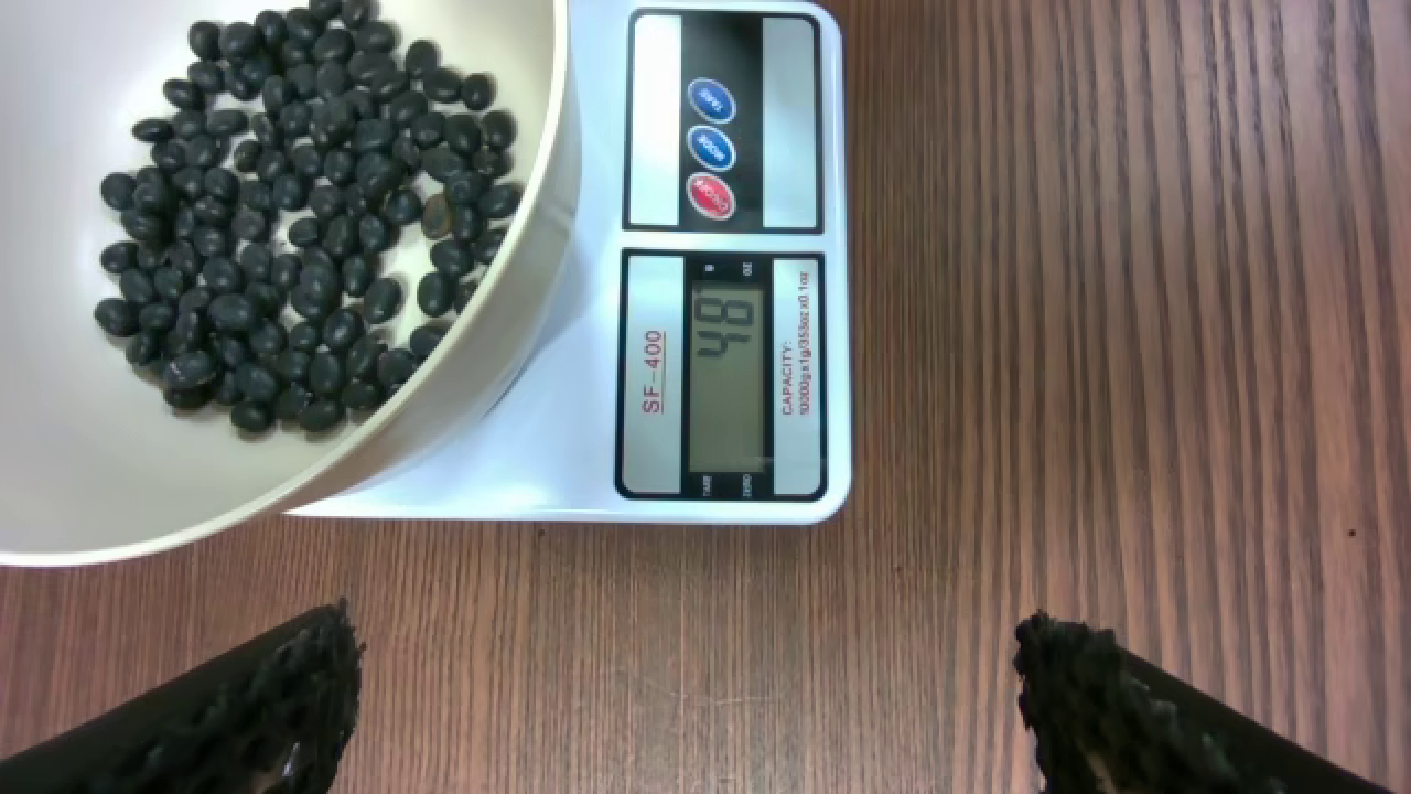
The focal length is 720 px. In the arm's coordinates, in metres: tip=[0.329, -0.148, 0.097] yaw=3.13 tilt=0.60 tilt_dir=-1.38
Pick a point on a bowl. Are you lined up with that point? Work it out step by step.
Bowl: pixel (128, 477)
Spot straight below the gripper: (755, 570)
Gap right in the image: about -0.136 m
Gap up in the image: about 0.023 m
Image right, in the arm's axes = (cos(yaw), sin(yaw)) = (cos(3.13), sin(3.13)) = (-1.000, 0.012)
Image up, in the arm's axes = (-sin(yaw), cos(yaw)) = (-0.012, -1.000)
Move = gap right * image right + gap up * image up = -0.136 * (-1.000, 0.012) + 0.023 * (-0.012, -1.000) = (0.136, -0.025) m
Goal = tip + move = (0.329, -0.148) + (0.136, -0.025) = (0.465, -0.173) m
Distance to move = sqrt(0.136^2 + (-0.025)^2) = 0.138 m
Lined up (within 0.02 m)? 0.138 >= 0.02, so no
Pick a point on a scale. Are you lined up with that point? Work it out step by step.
Scale: pixel (669, 420)
Spot straight below the gripper: (755, 570)
Gap right in the image: about -0.021 m
Gap up in the image: about 0.041 m
Image right, in the arm's axes = (cos(yaw), sin(yaw)) = (cos(3.13), sin(3.13)) = (-1.000, 0.012)
Image up, in the arm's axes = (-sin(yaw), cos(yaw)) = (-0.012, -1.000)
Move = gap right * image right + gap up * image up = -0.021 * (-1.000, 0.012) + 0.041 * (-0.012, -1.000) = (0.021, -0.041) m
Goal = tip + move = (0.329, -0.148) + (0.021, -0.041) = (0.350, -0.189) m
Distance to move = sqrt(0.021^2 + (-0.041)^2) = 0.046 m
Lined up (within 0.02 m)? 0.046 >= 0.02, so no
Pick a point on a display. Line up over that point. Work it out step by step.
Display: pixel (728, 305)
Spot straight below the gripper: (755, 570)
Gap right in the image: about -0.007 m
Gap up in the image: about 0.073 m
Image right, in the arm's axes = (cos(yaw), sin(yaw)) = (cos(3.13), sin(3.13)) = (-1.000, 0.012)
Image up, in the arm's axes = (-sin(yaw), cos(yaw)) = (-0.012, -1.000)
Move = gap right * image right + gap up * image up = -0.007 * (-1.000, 0.012) + 0.073 * (-0.012, -1.000) = (0.006, -0.073) m
Goal = tip + move = (0.329, -0.148) + (0.006, -0.073) = (0.335, -0.221) m
Distance to move = sqrt(0.006^2 + (-0.073)^2) = 0.073 m
Lined up to begin with (within 0.02 m)? 0.073 >= 0.02, so no
